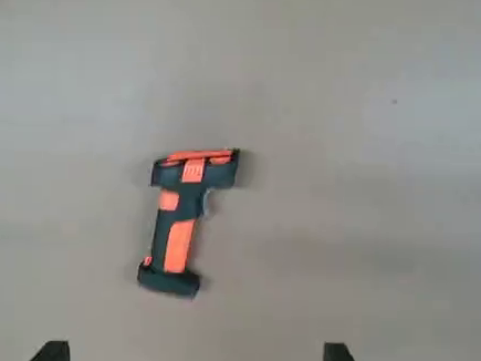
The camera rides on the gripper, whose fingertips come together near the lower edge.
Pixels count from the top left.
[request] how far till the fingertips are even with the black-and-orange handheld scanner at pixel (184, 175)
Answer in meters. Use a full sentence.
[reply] The gripper's remaining advance to be level with the black-and-orange handheld scanner at pixel (184, 175) is 0.341 meters.
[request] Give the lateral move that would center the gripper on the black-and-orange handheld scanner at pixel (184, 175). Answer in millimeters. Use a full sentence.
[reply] Compared with the fingertips, the black-and-orange handheld scanner at pixel (184, 175) sits off to the side by 41 millimeters left.
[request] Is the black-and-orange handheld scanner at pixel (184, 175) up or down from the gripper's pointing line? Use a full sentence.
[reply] For pointing at the black-and-orange handheld scanner at pixel (184, 175), the required vertical shift in the gripper frame is up.
